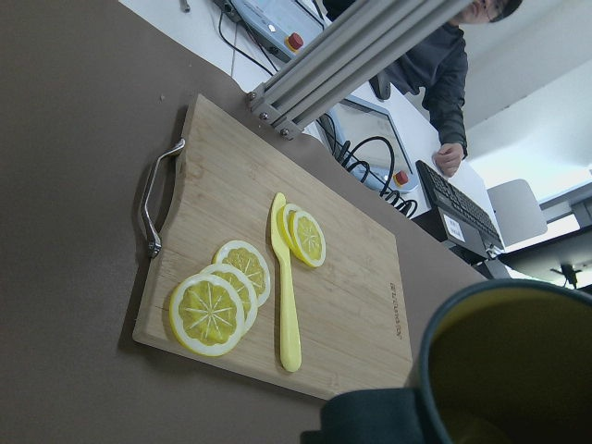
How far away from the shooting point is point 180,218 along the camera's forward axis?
326 millimetres

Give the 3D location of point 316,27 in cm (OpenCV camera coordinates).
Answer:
(4.5, -44.0, 95.8)

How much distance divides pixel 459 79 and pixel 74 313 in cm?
160.2

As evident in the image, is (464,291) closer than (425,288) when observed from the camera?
Yes

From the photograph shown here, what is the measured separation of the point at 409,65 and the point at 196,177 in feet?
4.44

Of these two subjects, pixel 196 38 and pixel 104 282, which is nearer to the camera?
pixel 104 282

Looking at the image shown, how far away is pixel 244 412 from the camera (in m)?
0.32

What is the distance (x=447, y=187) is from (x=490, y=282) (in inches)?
44.70

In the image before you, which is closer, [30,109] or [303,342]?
[30,109]

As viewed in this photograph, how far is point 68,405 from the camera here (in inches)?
9.27

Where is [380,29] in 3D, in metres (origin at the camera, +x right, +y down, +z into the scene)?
(0.078, -0.181, 0.398)

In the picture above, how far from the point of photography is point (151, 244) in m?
0.31

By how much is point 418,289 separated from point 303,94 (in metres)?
0.32

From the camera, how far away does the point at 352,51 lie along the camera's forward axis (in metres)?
0.42

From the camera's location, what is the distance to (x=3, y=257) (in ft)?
0.79

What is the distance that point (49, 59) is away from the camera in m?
0.32

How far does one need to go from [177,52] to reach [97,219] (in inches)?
8.68

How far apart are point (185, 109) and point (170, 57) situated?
0.195ft

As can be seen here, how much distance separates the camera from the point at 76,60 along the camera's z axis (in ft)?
1.10

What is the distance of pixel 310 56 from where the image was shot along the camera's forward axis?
1.409ft

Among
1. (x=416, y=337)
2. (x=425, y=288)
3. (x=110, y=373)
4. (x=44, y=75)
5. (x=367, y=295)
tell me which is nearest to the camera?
(x=110, y=373)

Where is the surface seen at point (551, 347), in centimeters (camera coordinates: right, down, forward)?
(8.7, 4.2, 14.6)

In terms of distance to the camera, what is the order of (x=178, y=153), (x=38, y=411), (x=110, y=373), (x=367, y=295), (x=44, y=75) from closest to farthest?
(x=38, y=411)
(x=110, y=373)
(x=44, y=75)
(x=178, y=153)
(x=367, y=295)
